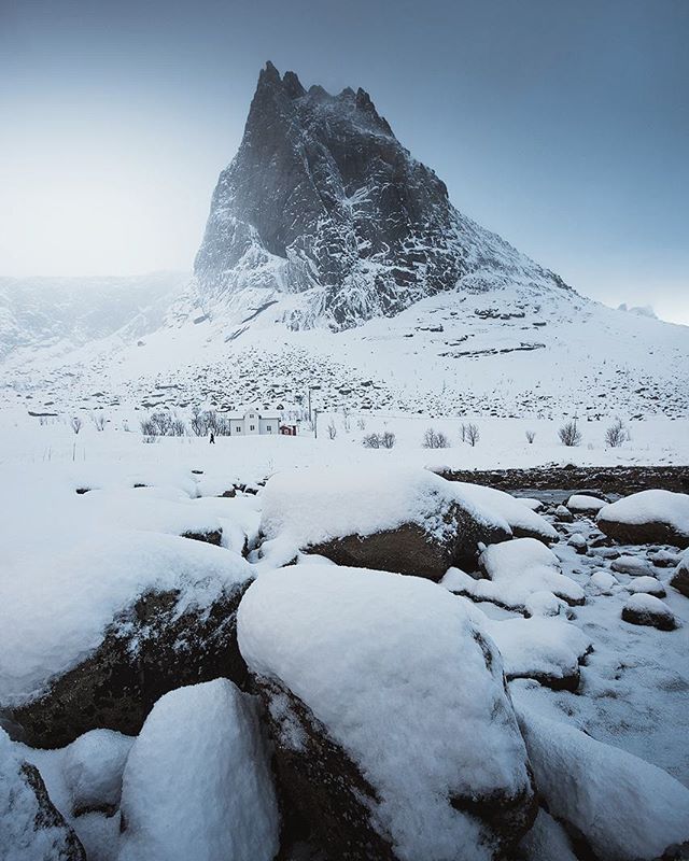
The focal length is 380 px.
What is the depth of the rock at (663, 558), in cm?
468.0
